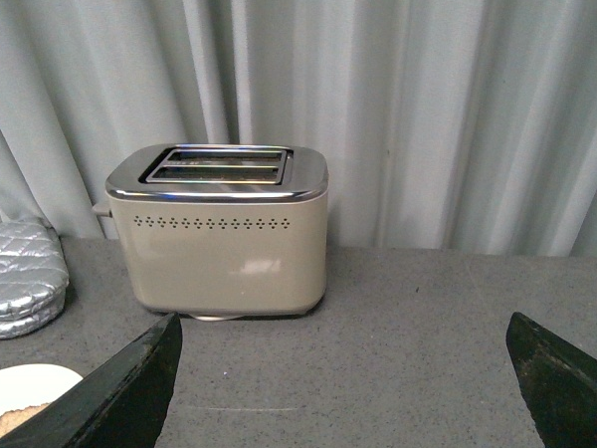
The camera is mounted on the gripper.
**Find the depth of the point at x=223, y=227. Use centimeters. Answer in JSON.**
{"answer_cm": 43.1}

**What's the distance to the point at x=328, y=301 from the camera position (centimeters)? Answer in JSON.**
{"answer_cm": 53.9}

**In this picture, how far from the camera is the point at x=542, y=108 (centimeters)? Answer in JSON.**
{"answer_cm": 53.1}

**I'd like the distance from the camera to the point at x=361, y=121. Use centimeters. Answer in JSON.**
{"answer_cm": 58.2}

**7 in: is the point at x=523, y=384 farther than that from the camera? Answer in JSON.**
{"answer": false}

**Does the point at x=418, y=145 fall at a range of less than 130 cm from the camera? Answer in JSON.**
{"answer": true}

